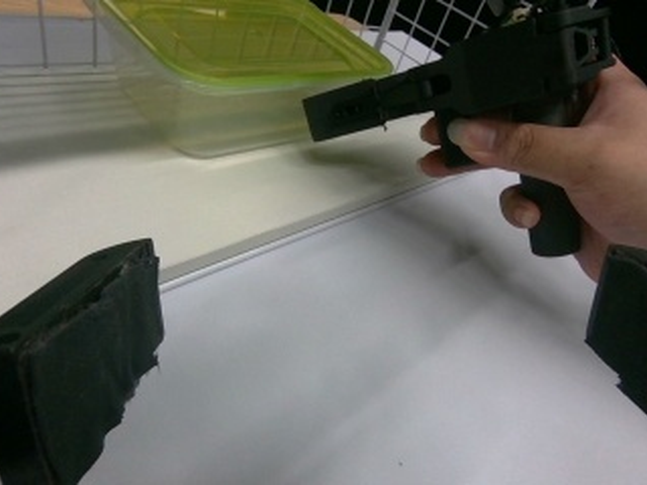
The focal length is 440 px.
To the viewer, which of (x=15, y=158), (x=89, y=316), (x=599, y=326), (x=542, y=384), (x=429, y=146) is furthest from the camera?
(x=429, y=146)

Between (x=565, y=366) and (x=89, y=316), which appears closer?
(x=89, y=316)

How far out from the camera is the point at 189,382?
0.16 metres

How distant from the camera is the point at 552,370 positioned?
8.60 inches

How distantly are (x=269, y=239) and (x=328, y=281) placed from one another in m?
0.04

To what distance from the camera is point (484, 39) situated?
0.581ft

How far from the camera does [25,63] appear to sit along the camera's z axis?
247 mm

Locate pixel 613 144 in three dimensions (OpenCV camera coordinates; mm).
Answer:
(118, -40, 174)

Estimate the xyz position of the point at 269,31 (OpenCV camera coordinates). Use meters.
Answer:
(-0.036, -0.141, 0.292)

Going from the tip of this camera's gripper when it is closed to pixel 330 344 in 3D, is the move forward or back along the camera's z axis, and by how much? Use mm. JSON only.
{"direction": "forward", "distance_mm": 76}

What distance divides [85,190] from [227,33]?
0.15m

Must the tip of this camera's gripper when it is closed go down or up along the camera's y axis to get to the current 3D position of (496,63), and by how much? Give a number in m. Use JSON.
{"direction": "up", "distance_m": 0.081}

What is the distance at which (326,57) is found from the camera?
0.28 metres

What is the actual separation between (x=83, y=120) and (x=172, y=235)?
89 mm

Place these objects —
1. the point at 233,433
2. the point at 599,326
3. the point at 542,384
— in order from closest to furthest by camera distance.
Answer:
the point at 599,326 < the point at 233,433 < the point at 542,384

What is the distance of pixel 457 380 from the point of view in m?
0.20

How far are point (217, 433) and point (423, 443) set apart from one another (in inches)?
3.09

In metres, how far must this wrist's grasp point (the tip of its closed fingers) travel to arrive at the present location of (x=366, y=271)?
0.12

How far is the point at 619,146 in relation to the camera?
0.17 meters

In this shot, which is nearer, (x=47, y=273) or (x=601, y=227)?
(x=47, y=273)

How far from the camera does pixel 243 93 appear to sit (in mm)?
198

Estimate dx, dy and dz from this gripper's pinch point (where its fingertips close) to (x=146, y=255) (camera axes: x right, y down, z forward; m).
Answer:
(-0.045, -0.005, -0.032)

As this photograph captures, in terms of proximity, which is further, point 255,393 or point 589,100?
point 589,100

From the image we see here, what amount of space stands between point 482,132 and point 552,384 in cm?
12.8

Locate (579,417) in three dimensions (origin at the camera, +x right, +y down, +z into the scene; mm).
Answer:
(120, 82, 201)

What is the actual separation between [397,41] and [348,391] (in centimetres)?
47.0

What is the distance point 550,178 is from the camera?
0.630ft
